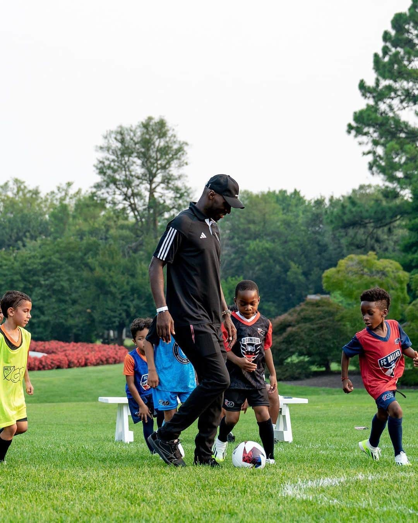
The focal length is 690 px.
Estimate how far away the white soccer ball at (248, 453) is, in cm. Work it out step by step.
Edge pixels: (231, 455), (265, 455)
True span ~ 28.8 cm
Span in the image = 265 - 231 = 34 px
Distance = focal length * true span / span in the image = 690 * 28.8 / 34 = 584.5 cm
